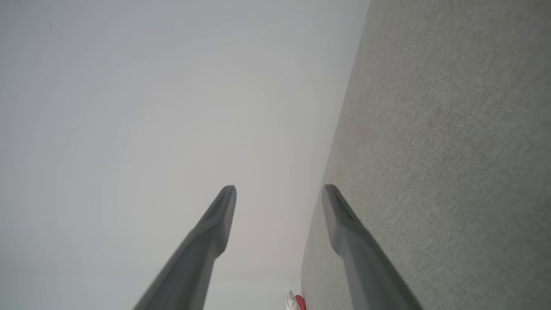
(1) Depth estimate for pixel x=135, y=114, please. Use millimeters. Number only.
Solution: 512
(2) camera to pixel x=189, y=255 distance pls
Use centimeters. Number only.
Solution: 7
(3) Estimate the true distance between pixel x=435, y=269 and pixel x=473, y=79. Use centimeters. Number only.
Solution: 14
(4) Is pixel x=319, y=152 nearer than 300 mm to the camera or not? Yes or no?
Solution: No.
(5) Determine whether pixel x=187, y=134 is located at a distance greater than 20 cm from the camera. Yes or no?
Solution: Yes.
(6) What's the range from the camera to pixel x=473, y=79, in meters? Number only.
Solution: 0.13
